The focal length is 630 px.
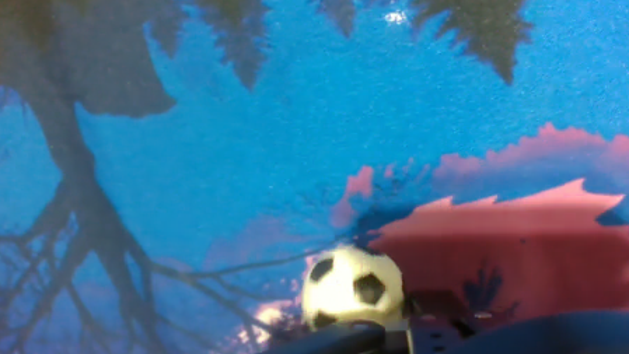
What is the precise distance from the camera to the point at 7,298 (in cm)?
23.3

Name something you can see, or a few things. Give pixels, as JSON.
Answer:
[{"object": "blue-and-pink printed cloth", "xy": [542, 87]}, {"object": "ball", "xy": [352, 288]}]

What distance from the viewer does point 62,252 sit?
0.758ft

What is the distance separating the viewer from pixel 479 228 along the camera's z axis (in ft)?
0.71

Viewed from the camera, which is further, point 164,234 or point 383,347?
point 164,234

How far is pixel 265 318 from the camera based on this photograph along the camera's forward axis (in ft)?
0.74

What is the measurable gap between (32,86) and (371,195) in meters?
0.13

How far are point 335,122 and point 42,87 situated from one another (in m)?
0.11

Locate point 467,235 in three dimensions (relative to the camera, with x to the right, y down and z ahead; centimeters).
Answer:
(5.3, 2.0, 21.8)

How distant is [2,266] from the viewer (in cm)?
23.3

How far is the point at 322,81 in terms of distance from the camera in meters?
0.22

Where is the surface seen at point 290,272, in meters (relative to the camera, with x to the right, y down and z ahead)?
(-0.008, 0.033, 0.223)

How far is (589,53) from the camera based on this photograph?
0.21m

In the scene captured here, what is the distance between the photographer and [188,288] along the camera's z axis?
227mm

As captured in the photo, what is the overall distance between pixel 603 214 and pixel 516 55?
0.06 m

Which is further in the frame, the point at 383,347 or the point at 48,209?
the point at 48,209

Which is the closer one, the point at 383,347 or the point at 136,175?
the point at 383,347

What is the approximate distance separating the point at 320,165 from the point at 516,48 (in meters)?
0.08
